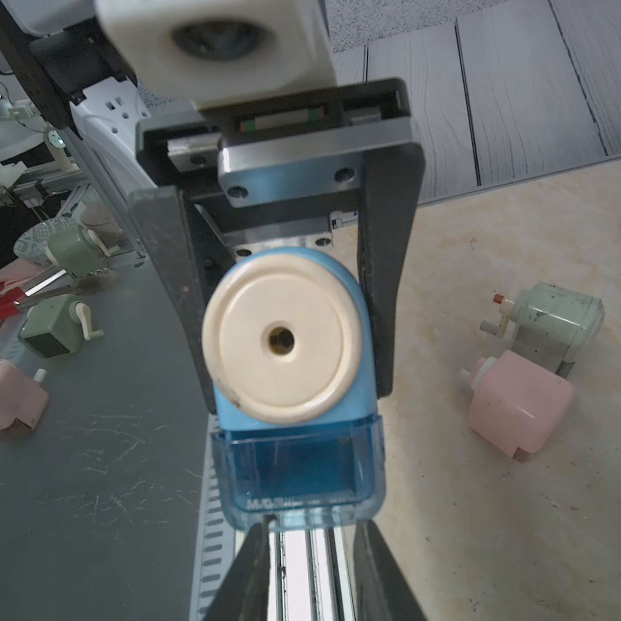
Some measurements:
Q1. The pink sharpener at (524, 397) is on the left or the right of the end effector? Reply in plain English.
A1. It's right for the pink sharpener at (524, 397).

Q2. tcp to the pink sharpener at (524, 397) along the approach axis, how far
Reply in plain English.
A2. Something like 175 millimetres.

